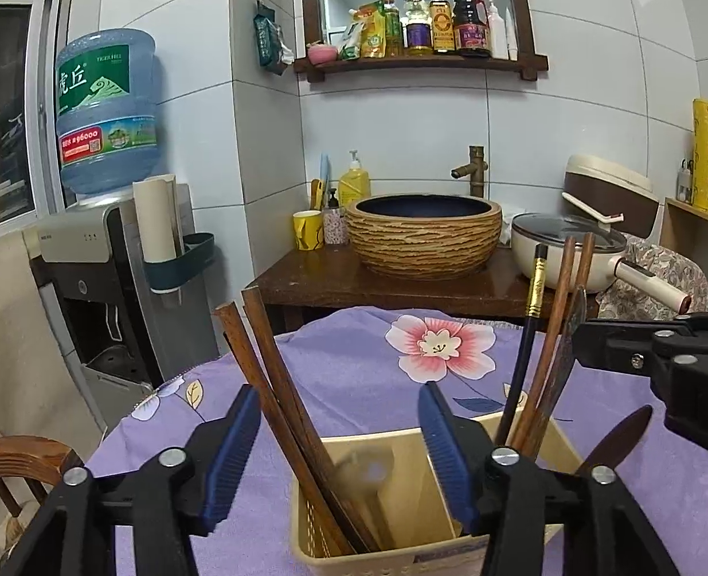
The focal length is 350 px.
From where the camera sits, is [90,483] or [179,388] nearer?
[90,483]

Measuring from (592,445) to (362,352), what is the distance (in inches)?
13.02

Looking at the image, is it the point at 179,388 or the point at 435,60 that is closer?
the point at 179,388

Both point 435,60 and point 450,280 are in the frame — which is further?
point 435,60

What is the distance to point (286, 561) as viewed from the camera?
222 millimetres

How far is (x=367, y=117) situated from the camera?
3.332 ft

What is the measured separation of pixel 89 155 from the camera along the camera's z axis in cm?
55.1

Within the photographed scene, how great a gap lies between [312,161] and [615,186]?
923 mm

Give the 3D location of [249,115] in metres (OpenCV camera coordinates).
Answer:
(-0.251, -0.425, 0.760)

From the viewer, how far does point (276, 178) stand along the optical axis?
3.039ft

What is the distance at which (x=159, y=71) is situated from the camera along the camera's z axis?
678mm

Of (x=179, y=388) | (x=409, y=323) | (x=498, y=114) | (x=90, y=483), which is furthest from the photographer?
(x=498, y=114)

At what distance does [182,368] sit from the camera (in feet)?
2.637

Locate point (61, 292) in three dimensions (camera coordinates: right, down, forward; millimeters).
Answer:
(-736, 5, 662)

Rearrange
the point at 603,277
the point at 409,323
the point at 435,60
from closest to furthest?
the point at 409,323, the point at 603,277, the point at 435,60

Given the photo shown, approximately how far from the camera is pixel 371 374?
45.0 centimetres

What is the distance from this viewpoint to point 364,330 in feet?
1.783

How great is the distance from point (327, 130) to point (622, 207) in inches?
35.89

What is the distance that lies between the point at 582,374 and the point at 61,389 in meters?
1.167

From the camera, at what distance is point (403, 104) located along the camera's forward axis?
0.976 m

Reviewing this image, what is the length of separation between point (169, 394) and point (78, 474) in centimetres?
41.5

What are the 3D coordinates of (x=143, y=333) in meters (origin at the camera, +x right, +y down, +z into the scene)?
(-0.462, 0.098, 0.672)

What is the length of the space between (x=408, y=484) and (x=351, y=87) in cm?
110.2
